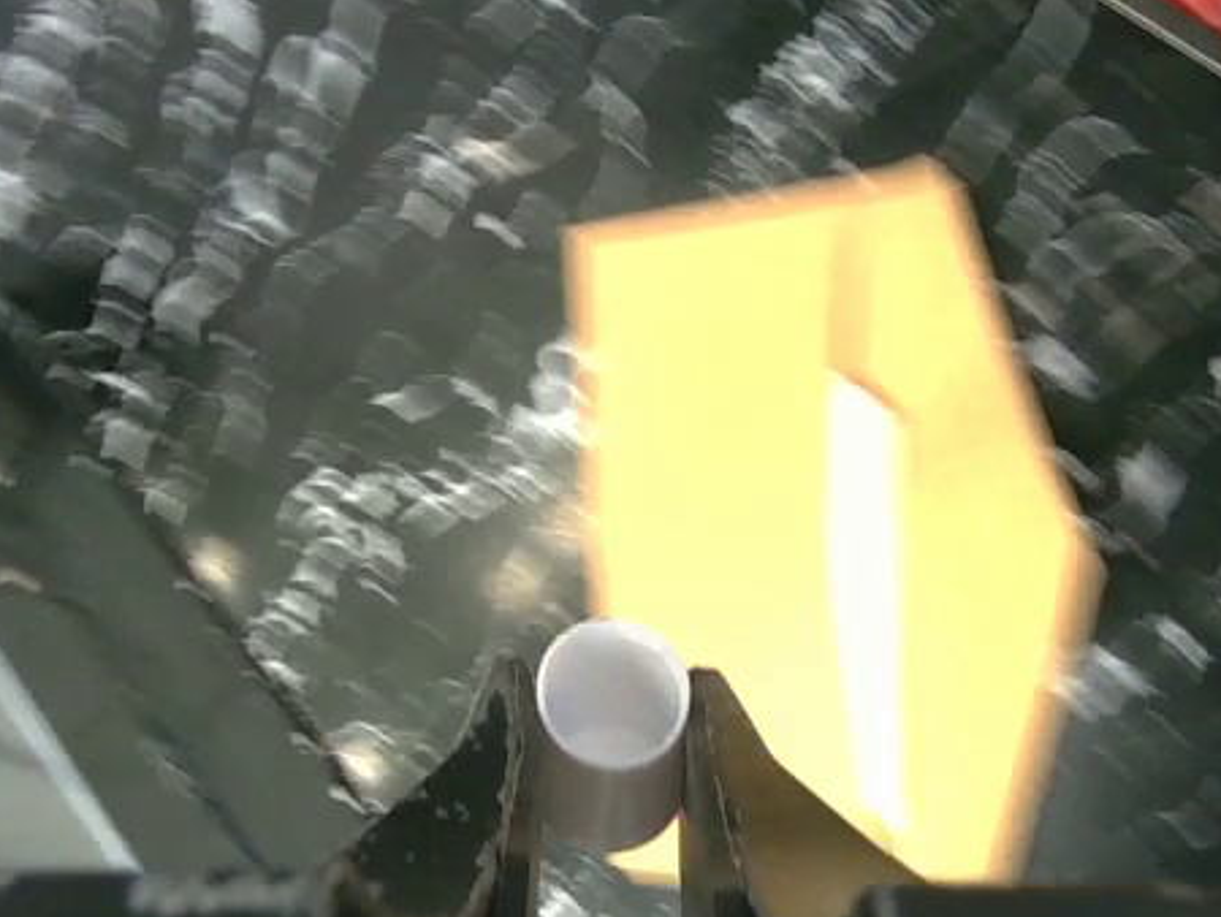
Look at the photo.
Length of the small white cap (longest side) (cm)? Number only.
2.7
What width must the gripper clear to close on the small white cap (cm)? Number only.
1.6
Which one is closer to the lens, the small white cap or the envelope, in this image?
small white cap
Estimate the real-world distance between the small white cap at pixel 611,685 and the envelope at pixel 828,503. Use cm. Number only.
21.3
